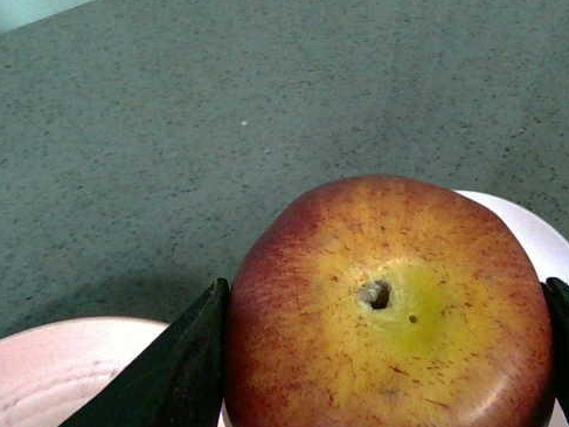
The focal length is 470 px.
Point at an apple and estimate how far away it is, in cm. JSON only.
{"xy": [389, 331], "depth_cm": 8.0}
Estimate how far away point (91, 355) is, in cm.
21.7
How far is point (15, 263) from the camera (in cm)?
25.7
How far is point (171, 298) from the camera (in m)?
0.247
